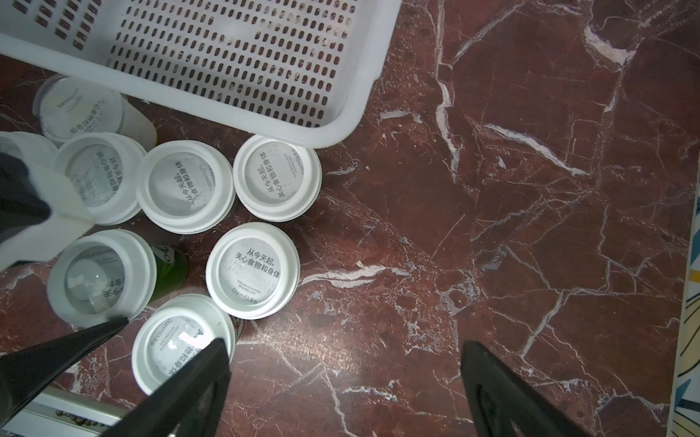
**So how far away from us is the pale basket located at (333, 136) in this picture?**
I'd say 173 millimetres.

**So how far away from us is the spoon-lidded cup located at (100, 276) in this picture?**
I'd say 197 millimetres.

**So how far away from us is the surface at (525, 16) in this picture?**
I'd say 300 millimetres.

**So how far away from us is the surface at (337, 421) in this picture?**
I'd say 254 millimetres.

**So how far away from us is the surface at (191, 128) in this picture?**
I'd say 279 millimetres.

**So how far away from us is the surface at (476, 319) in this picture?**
I'd say 266 millimetres.

